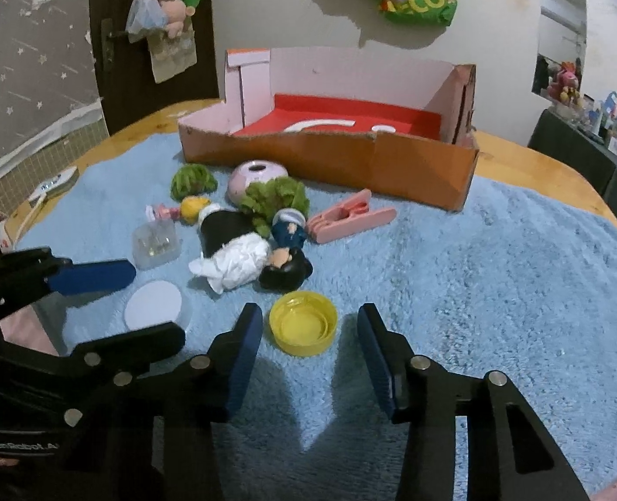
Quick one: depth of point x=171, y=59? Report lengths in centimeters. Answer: 98.1 cm.
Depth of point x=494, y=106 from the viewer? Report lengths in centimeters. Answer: 93.1 cm.
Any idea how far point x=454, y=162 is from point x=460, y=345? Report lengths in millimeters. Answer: 122 mm.
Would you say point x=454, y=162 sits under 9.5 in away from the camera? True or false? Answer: True.
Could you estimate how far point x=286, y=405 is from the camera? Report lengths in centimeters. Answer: 9.8 cm.
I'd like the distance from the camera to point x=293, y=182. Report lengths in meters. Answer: 0.169 m.
